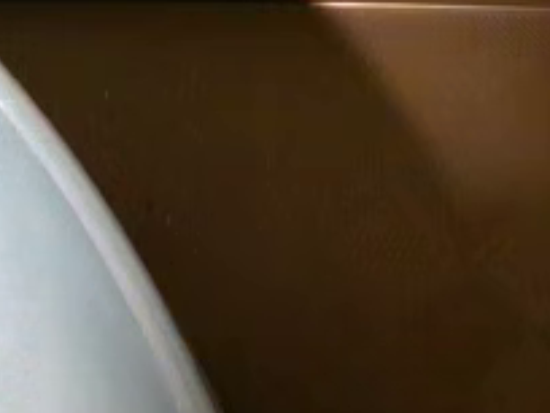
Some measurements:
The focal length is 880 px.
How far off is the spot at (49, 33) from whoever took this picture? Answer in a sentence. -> Relative to the camera, the spot at (49, 33) sits at a depth of 12.4 centimeters.
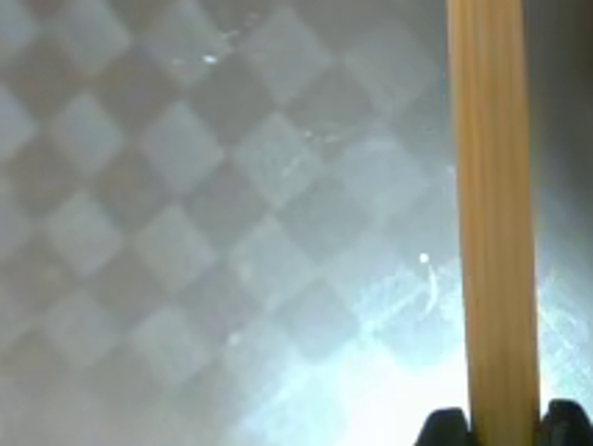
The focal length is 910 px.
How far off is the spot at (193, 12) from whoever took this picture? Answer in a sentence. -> Relative to the camera, the spot at (193, 12) sits at a depth of 15.5 centimeters.
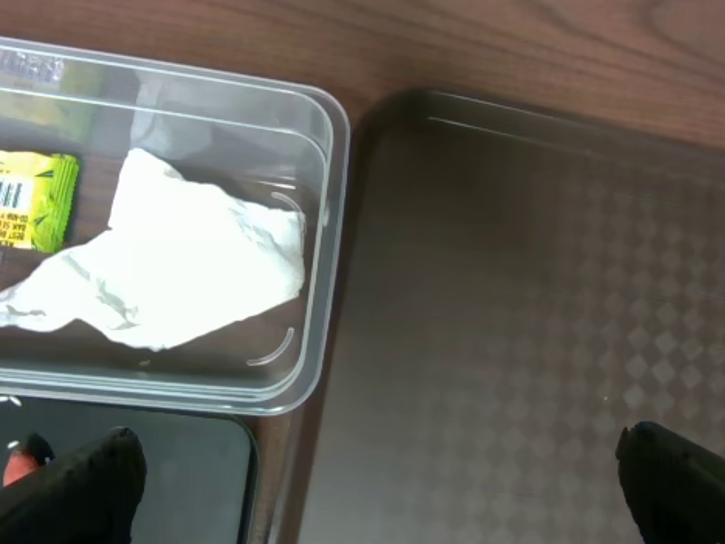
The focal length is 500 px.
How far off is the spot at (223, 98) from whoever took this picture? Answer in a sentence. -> Relative to the camera, the spot at (223, 98) sits at a depth of 21.6 centimeters.
